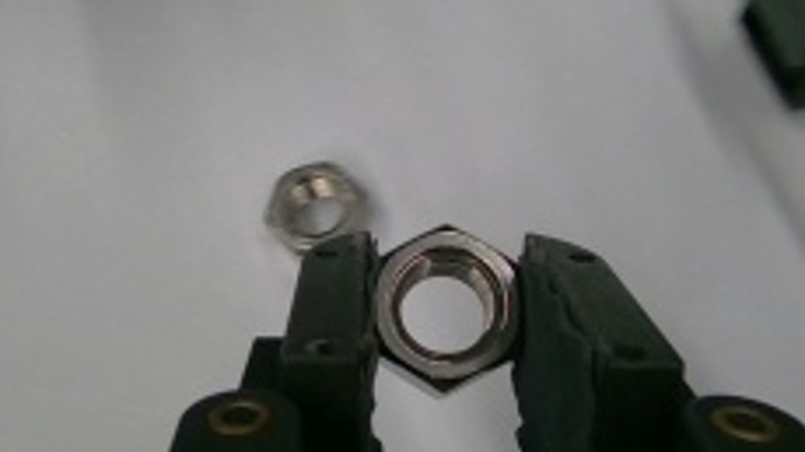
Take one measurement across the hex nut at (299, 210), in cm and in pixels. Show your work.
True size: about 2.3 cm
Edges: (267, 225), (356, 186)
Apparent size = sqrt((356 - 267)^2 + (225 - 186)^2) = 97 px
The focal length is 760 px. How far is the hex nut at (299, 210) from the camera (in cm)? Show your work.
Depth = focal length * true size / apparent size = 760 * 2.3 / 97 = 18.0 cm
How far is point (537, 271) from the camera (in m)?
0.10
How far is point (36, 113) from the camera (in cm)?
20.0
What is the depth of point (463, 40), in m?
0.20
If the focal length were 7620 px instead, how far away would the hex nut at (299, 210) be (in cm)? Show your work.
Depth = focal length * true size / apparent size = 7620 * 2.3 / 97 = 180.7 cm
